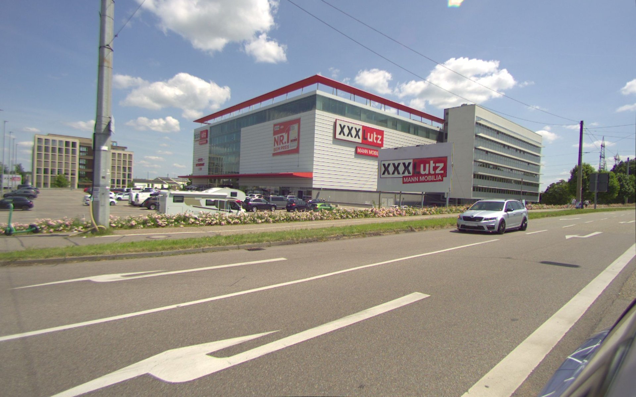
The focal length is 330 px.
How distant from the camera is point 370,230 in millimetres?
12792

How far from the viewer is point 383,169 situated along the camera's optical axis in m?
33.6

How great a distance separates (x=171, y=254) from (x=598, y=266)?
979 centimetres

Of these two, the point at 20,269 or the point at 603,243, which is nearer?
the point at 20,269

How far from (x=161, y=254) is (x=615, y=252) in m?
12.0

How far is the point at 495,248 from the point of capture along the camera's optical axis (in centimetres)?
932

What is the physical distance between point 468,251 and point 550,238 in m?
5.23

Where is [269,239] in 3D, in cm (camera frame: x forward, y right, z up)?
(1001, -134, -131)

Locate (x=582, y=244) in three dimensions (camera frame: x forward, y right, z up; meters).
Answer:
(10.25, 8.38, -1.50)

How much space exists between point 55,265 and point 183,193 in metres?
18.8

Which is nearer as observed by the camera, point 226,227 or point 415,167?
point 226,227

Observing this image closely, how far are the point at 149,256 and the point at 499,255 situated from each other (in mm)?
8778

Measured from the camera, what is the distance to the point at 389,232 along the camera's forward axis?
43.5ft

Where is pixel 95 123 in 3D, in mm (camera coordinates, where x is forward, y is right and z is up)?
(10901, -7245, 2265)

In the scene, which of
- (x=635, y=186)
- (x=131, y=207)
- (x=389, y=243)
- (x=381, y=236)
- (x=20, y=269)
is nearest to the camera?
(x=20, y=269)

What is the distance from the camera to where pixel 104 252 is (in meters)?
7.98

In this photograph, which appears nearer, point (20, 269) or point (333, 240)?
point (20, 269)

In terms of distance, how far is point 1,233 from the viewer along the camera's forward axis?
11999 mm

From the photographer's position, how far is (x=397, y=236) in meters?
12.3

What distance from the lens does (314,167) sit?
73854mm

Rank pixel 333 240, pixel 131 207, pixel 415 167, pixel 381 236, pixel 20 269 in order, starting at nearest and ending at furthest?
pixel 20 269 < pixel 333 240 < pixel 381 236 < pixel 415 167 < pixel 131 207

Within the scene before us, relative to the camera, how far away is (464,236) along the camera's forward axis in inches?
474

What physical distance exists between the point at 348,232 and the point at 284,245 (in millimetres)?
2962
